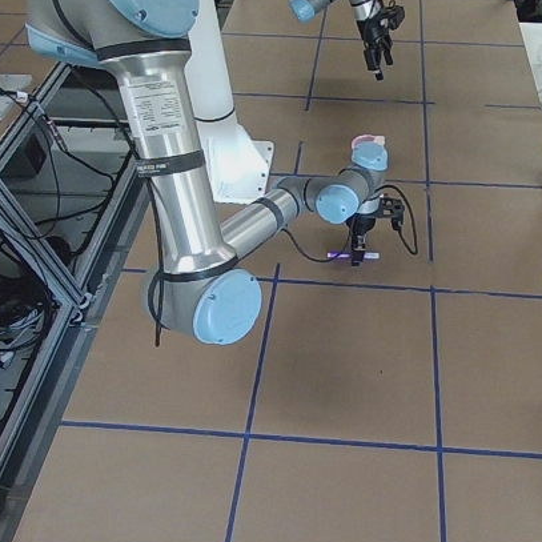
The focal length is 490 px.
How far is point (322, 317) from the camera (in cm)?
118.8
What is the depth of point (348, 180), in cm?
99.4
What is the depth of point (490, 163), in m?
1.519
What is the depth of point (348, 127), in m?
1.625
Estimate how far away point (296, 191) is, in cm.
104.4
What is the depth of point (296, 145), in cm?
156.1
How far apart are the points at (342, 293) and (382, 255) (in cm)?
16.6
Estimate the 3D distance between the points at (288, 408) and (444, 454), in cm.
33.8
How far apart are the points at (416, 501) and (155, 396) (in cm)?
59.2
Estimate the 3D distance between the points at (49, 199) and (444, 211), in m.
2.073
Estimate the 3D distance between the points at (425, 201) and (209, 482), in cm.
93.0
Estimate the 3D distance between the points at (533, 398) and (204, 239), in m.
0.780
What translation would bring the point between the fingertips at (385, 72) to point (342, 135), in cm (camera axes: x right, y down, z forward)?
-13.2, 17.2, 6.6
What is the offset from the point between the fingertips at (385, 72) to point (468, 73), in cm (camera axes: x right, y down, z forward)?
32.7, -12.1, 27.4
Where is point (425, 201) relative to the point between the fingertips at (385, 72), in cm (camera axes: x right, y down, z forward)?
10.5, 42.2, -10.9
